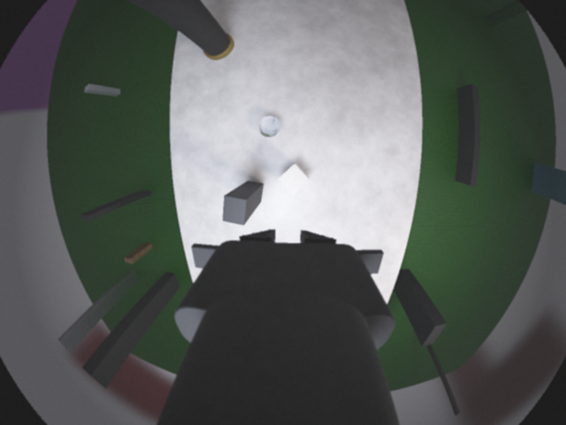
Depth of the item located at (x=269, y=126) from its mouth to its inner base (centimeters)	1.9
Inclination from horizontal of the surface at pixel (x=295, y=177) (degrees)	0
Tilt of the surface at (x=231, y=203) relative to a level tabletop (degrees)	0
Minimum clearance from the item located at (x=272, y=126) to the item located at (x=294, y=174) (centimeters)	8.3
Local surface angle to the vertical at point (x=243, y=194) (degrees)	0
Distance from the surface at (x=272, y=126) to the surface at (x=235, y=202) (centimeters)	23.4
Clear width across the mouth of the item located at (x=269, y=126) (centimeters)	5.4
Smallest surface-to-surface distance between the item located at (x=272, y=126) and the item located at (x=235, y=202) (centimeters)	12.0
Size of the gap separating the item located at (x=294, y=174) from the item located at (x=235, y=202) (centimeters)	4.8
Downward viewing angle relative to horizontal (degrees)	71
